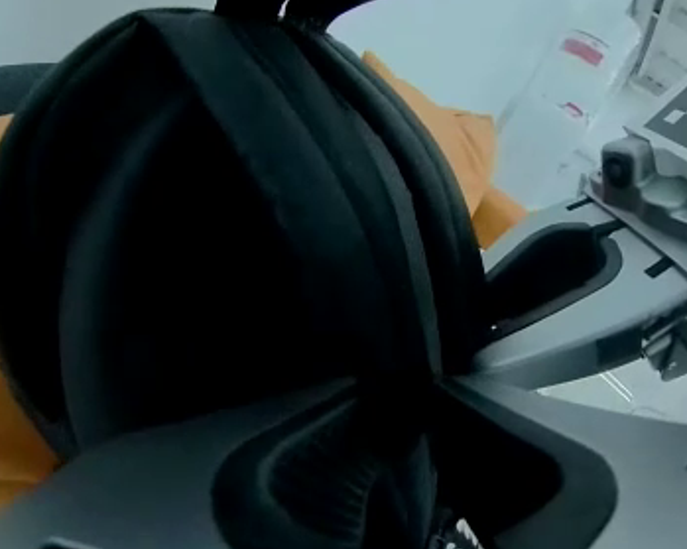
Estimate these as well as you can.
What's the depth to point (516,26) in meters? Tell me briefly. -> Somewhere near 0.667 m.
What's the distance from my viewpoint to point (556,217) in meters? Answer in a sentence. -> It's roughly 0.143 m from the lens.
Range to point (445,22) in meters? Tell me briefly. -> 0.530 m, roughly.
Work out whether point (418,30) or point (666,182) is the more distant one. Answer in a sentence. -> Point (418,30) is more distant.
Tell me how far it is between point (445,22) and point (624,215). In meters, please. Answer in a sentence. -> I'd say 0.718 m.
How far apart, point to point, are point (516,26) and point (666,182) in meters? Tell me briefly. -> Straight line: 1.052 m.
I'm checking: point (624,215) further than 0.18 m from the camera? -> no
